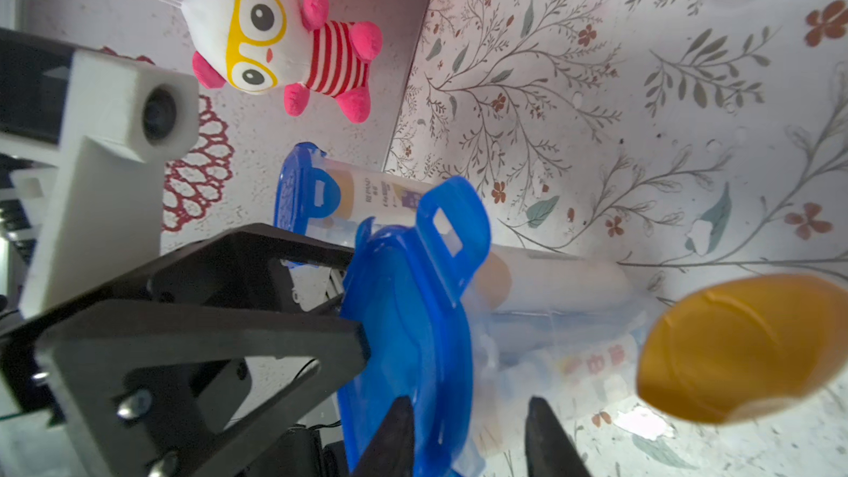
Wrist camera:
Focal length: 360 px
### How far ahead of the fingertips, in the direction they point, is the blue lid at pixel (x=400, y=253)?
About 3.8 cm

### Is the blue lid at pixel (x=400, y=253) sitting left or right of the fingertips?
Left

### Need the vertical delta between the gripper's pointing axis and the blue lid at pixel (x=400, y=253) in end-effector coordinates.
Up: 2.4 cm

